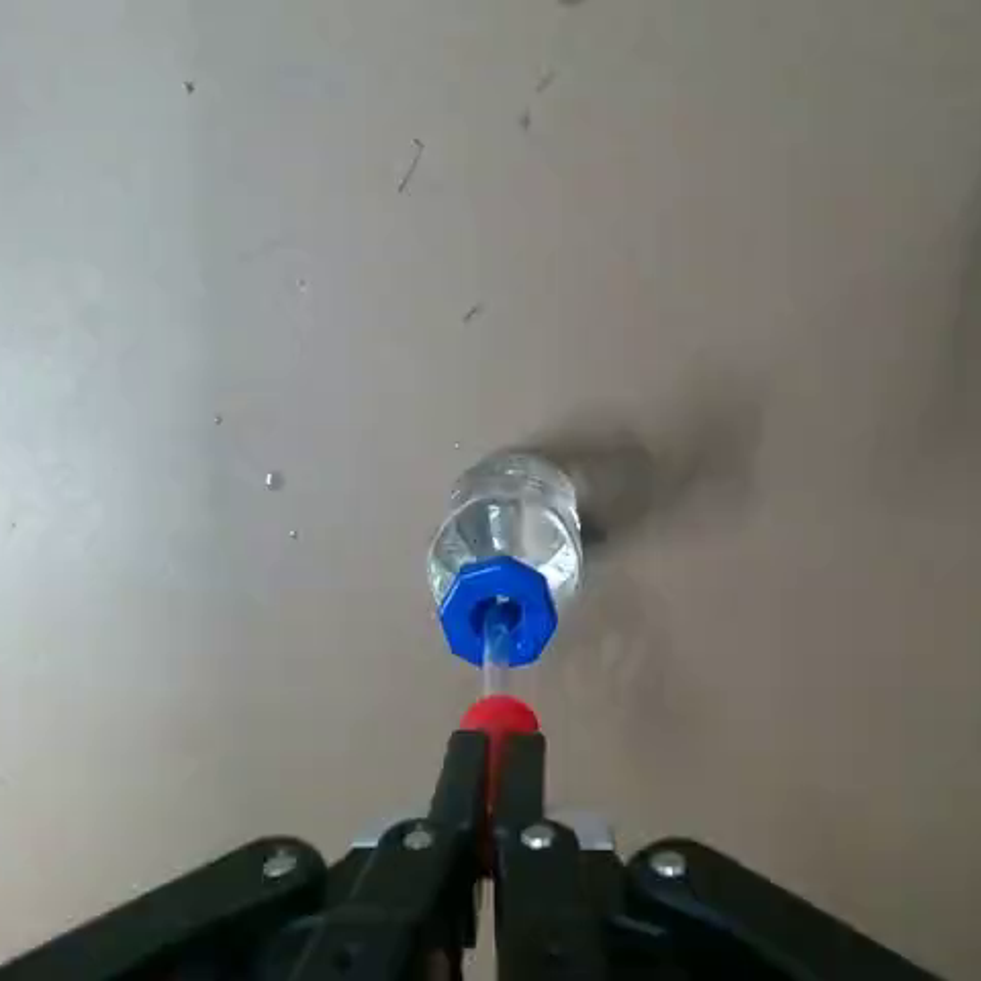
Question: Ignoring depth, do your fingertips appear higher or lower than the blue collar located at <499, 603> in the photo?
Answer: lower

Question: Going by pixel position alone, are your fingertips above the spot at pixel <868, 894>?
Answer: yes

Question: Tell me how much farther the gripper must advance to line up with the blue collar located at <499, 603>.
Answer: 9.4 centimetres

